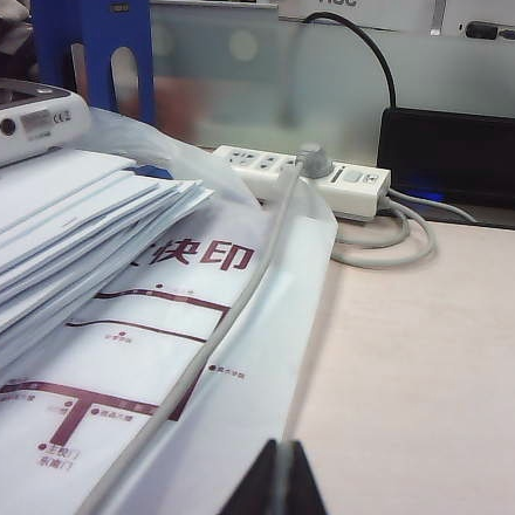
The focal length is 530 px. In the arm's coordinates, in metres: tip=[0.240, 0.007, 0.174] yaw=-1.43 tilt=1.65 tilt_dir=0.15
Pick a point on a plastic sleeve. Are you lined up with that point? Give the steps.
Plastic sleeve: at (93, 306)
Where the gripper would land if lowered vertically: below the image
Offset right in the image ≈ -0.143 m
Offset up in the image ≈ 0.219 m
Image right, in the arm's axes = (cos(yaw), sin(yaw)) = (cos(-1.43), sin(-1.43)) = (0.140, -0.990)
Image up, in the arm's axes = (-sin(yaw), cos(yaw)) = (0.990, 0.140)
Move = offset right * image right + offset up * image up = -0.143 * (0.140, -0.990) + 0.219 * (0.990, 0.140) = (0.197, 0.172) m
Goal = tip + move = (0.240, 0.007) + (0.197, 0.172) = (0.437, 0.179) m
Distance to move = sqrt(0.197^2 + 0.172^2) = 0.262 m
Lined up (within 0.02 m)? 0.262 >= 0.02, so no
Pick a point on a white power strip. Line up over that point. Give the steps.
White power strip: at (355, 197)
Where the gripper would land if lowered vertically: below the image
Offset right in the image ≈ 0.028 m
Offset up in the image ≈ 0.413 m
Image right, in the arm's axes = (cos(yaw), sin(yaw)) = (cos(-1.43), sin(-1.43)) = (0.140, -0.990)
Image up, in the arm's axes = (-sin(yaw), cos(yaw)) = (0.990, 0.140)
Move = offset right * image right + offset up * image up = 0.028 * (0.140, -0.990) + 0.413 * (0.990, 0.140) = (0.413, 0.030) m
Goal = tip + move = (0.240, 0.007) + (0.413, 0.030) = (0.653, 0.037) m
Distance to move = sqrt(0.413^2 + 0.030^2) = 0.414 m
Lined up before the move (within 0.02 m)? 0.414 >= 0.02, so no
